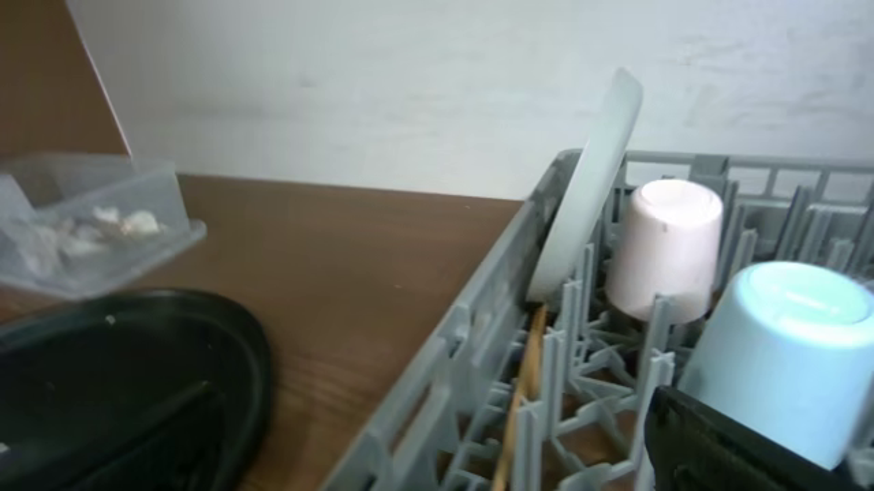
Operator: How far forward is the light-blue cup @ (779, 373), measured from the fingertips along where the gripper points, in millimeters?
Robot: Approx. 79mm.
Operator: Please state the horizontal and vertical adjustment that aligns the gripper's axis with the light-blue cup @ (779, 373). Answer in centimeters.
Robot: Right: 15.0cm; down: 5.9cm.
